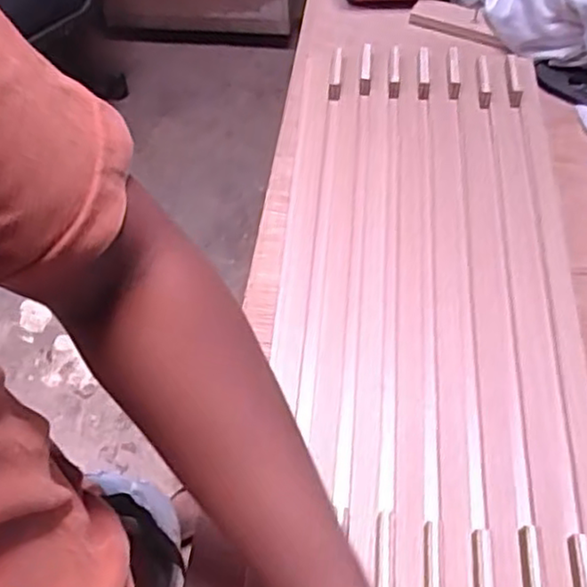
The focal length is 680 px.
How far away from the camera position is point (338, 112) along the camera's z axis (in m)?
0.73

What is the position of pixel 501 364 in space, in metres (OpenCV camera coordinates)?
(0.162, 0.054, 0.533)

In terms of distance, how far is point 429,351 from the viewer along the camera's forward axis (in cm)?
54.8

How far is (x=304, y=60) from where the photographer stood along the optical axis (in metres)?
0.77

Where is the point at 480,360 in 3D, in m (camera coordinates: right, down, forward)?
(0.147, 0.052, 0.537)

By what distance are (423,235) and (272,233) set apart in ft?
0.46

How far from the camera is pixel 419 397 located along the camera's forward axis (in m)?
0.53

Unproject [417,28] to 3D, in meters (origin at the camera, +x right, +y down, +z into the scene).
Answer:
(0.151, -0.323, 0.821)

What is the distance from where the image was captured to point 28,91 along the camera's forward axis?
0.26 metres

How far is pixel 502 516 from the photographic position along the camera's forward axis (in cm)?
47.0

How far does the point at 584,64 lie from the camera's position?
739mm

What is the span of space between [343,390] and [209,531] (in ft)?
0.47

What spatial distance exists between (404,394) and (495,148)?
300mm

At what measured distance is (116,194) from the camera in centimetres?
30.0

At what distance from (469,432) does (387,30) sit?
51.1 centimetres

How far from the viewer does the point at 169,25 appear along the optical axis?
7.094 feet
